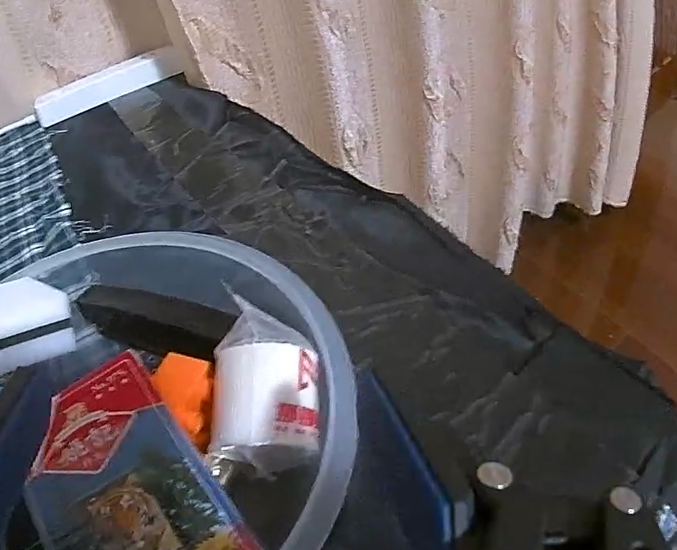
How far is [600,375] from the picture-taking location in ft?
0.623

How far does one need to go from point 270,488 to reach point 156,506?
0.147ft

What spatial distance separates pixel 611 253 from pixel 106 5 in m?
1.328

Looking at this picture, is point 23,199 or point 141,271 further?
point 23,199

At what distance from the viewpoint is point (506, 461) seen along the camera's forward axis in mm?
175

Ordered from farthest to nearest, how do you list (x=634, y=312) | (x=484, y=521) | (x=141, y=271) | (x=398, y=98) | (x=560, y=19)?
(x=634, y=312) → (x=560, y=19) → (x=398, y=98) → (x=141, y=271) → (x=484, y=521)

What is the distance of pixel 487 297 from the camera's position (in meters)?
0.237

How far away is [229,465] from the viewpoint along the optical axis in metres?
0.154

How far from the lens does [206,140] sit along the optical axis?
39.4 centimetres

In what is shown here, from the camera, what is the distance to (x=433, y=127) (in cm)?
76.9

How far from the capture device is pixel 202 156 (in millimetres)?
375

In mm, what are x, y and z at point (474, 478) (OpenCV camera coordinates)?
(26, 35, 83)

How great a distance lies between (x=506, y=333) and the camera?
219mm

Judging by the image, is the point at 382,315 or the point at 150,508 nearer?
the point at 150,508

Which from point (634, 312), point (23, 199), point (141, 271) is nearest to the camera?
point (141, 271)

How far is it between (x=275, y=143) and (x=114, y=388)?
257 millimetres

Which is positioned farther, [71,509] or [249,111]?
[249,111]

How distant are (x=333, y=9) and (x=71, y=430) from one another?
0.534m

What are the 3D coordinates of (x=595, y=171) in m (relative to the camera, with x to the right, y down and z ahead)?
(0.690, -0.247, 1.182)

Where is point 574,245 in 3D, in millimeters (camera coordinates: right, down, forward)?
(669, -69, 1303)

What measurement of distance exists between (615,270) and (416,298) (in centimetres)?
122.9

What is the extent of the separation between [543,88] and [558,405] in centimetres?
99.0

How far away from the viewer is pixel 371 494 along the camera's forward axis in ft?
0.560
